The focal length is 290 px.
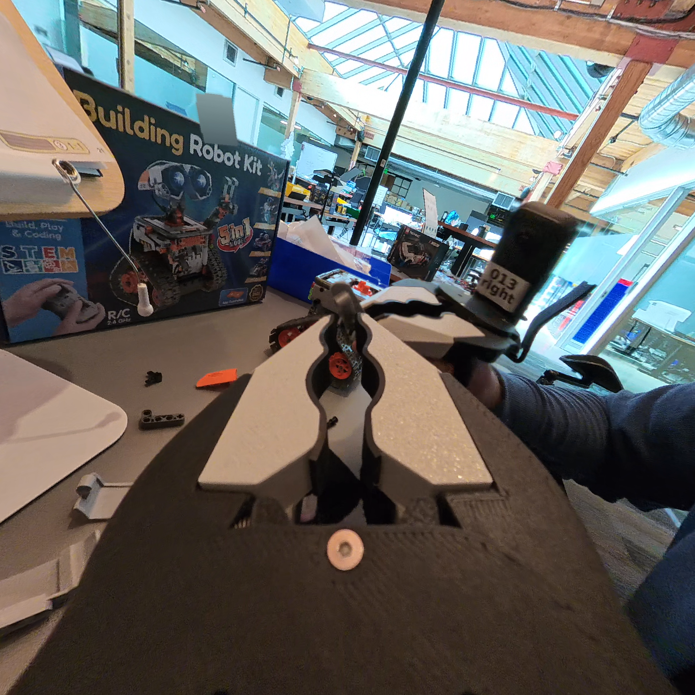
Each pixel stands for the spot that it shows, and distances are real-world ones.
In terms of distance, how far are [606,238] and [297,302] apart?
5.855m

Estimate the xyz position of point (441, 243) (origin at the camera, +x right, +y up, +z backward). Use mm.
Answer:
(529, 584, -1642)

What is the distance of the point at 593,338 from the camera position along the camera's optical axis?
12.176ft

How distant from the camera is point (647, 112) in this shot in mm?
2821

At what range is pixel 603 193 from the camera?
490.9 centimetres

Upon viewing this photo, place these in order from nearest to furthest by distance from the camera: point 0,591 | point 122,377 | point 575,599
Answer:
point 575,599 < point 0,591 < point 122,377

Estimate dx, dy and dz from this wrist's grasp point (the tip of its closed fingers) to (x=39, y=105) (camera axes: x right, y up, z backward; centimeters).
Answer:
(-18.0, 12.6, -1.9)

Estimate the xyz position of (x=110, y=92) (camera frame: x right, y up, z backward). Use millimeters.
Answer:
(-196, 211, -241)

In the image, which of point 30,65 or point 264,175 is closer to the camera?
point 30,65

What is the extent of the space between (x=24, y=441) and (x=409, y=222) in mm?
5437

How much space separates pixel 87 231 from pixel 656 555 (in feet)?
7.748

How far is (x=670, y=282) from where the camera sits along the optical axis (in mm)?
3270

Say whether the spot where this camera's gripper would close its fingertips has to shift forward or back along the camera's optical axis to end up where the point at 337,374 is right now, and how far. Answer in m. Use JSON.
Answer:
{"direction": "forward", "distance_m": 0.233}

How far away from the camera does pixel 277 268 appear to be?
22.66 inches

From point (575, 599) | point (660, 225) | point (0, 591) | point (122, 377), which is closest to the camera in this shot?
point (575, 599)

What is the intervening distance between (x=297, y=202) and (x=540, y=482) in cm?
292.7

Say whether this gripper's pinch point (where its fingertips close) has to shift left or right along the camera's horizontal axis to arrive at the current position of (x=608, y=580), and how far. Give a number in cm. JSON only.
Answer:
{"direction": "right", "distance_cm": 4.4}

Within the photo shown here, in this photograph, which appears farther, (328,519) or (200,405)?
(200,405)

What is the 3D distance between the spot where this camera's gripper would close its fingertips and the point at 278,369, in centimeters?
6.4

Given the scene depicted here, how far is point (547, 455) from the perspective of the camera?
32.2 centimetres

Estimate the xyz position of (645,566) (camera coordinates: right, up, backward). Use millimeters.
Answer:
(1354, -997, -1327)

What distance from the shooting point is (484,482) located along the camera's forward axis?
64 millimetres

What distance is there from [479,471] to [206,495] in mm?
59

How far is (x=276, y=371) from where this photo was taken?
0.096 m

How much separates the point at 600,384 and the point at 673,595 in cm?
47.1

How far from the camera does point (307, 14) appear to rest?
3.485 metres

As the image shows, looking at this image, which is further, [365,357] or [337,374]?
[337,374]
